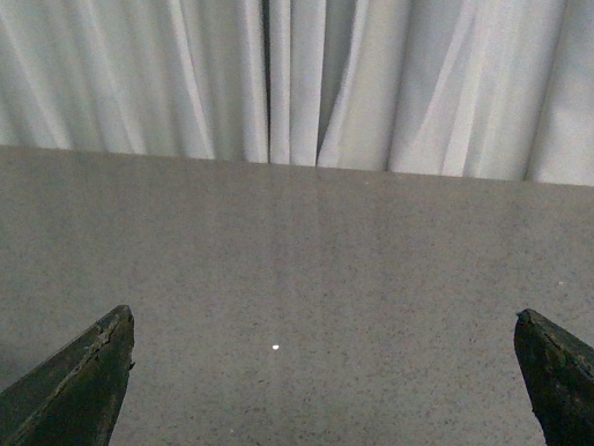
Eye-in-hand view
Of pixel (349, 194) and pixel (9, 425), the one nearer the lens is pixel (9, 425).
Of pixel (95, 60) and pixel (444, 31), the one nearer the lens is pixel (444, 31).
Of pixel (384, 103) and pixel (443, 389), the one nearer the lens is pixel (443, 389).
